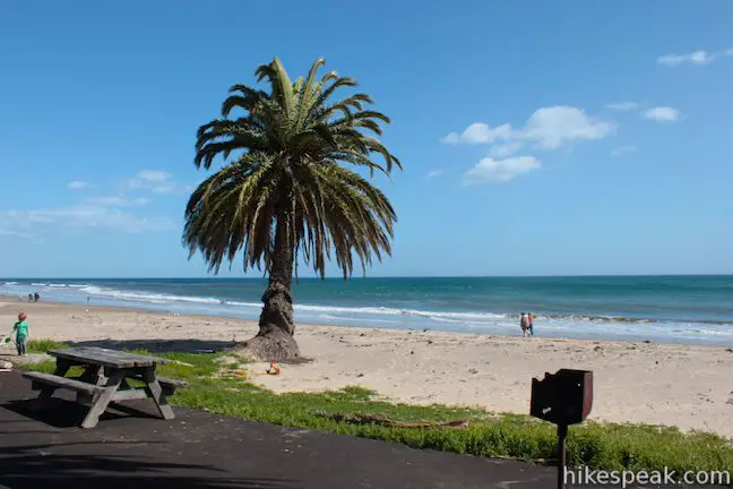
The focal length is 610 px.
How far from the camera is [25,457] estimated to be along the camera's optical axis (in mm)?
5480

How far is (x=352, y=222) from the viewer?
639 inches

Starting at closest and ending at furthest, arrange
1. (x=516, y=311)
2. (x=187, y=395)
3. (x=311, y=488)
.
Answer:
(x=311, y=488) < (x=187, y=395) < (x=516, y=311)

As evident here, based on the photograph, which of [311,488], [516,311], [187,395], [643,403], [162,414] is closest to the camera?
[311,488]

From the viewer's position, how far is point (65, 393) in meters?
8.77

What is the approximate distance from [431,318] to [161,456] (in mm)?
38843

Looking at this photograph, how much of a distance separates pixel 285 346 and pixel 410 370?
344 centimetres

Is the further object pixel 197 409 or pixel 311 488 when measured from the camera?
pixel 197 409

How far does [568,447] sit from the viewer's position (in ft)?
18.3

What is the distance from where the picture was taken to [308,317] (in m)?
42.4

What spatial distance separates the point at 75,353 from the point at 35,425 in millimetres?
1337

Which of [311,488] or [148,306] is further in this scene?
[148,306]

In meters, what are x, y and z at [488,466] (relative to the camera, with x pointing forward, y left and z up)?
(5.36, -1.07, -1.95)

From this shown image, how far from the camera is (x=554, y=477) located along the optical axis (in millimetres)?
5090

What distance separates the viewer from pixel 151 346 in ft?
60.3

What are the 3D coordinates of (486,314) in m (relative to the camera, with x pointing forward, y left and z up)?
(49.78, -9.82, -5.67)

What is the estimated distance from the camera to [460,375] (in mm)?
15586

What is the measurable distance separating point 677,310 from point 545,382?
55.6 metres

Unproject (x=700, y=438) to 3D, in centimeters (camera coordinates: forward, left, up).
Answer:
(770, -421, -245)

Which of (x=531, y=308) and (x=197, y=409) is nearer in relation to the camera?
(x=197, y=409)

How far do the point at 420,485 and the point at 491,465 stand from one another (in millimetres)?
831

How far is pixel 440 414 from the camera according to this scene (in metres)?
9.24

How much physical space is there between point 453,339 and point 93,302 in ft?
144
